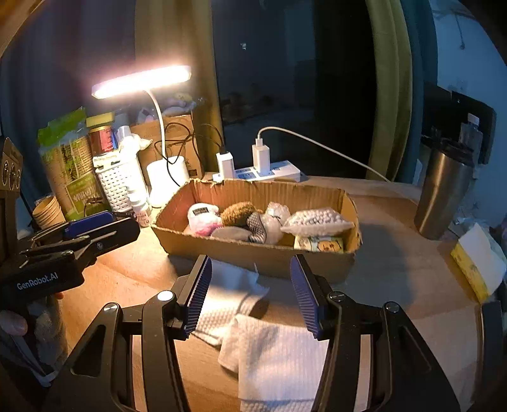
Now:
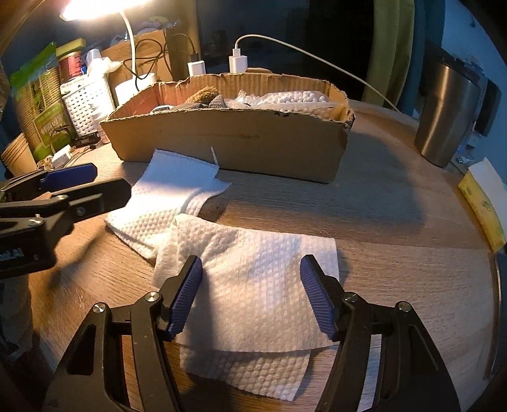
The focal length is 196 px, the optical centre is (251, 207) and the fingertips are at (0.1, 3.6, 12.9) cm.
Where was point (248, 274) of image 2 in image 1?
[287, 355]
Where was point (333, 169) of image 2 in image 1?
[343, 276]
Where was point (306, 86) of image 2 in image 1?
[324, 195]
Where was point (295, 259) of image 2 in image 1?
[317, 344]
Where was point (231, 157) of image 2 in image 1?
[268, 268]
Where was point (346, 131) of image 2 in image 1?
[354, 257]
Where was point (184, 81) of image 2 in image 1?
[219, 183]
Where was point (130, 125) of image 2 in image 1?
[181, 237]
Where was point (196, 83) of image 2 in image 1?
[230, 186]
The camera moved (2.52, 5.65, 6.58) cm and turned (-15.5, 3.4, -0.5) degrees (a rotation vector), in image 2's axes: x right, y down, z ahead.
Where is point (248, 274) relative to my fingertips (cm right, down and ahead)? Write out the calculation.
Same point in image 1: (287, 355)
Lens distortion: too large to triangulate
Depth by eye ≈ 11.6 cm
Right of the camera ≈ -0.2 cm
Down from the camera ≈ 4.2 cm
Offset = (right, down, depth) − fingertips = (-0.2, 4.2, 11.6) − (0.1, 3.6, 12.9) = (-0.3, 0.6, -1.3) cm
Between the fingers? yes
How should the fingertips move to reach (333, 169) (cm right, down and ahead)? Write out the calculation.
Same point in image 1: (343, 276)
Lens distortion: too large to triangulate
Depth by eye ≈ 15.5 cm
Right of the camera ≈ 7.0 cm
Down from the camera ≈ -3.3 cm
Offset = (right, down, depth) − fingertips = (7.0, -3.3, 15.5) − (0.1, 3.6, 12.9) = (6.9, -6.9, 2.6) cm
Between the fingers? no
